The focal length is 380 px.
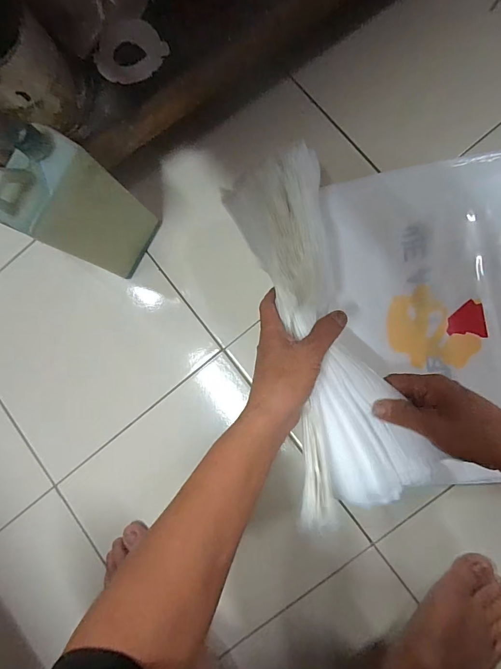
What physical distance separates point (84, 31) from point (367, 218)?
364 millimetres

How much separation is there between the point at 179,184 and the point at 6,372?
14.58 inches

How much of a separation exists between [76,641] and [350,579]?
0.338m

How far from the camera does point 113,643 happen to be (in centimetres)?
24.1

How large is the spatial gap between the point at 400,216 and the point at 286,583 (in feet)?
1.550

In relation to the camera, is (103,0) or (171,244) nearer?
(103,0)

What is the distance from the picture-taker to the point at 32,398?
1.804 ft

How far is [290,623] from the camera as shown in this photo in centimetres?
46.8

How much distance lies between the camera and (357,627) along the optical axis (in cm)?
45.0

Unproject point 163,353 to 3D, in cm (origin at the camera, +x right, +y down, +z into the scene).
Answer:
(-12.4, 2.7, 54.8)

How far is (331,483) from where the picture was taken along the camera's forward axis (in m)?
0.365

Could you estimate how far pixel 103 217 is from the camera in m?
0.427

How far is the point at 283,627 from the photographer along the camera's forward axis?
468 mm

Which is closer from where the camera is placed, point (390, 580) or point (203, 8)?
point (203, 8)

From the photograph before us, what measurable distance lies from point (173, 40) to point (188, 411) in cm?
42.6

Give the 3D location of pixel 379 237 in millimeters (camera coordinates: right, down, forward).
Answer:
(155, -117, 462)

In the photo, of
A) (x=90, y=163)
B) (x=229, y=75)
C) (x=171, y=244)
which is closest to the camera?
(x=90, y=163)

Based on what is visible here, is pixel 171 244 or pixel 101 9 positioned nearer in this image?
pixel 101 9

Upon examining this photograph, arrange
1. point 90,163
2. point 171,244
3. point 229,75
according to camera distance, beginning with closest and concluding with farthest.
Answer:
point 90,163, point 229,75, point 171,244

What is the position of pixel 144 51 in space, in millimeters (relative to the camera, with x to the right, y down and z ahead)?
(-109, -289, 393)

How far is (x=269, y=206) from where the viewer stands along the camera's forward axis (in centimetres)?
38.8

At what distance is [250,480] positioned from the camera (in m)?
0.304

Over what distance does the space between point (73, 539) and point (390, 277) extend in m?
0.543
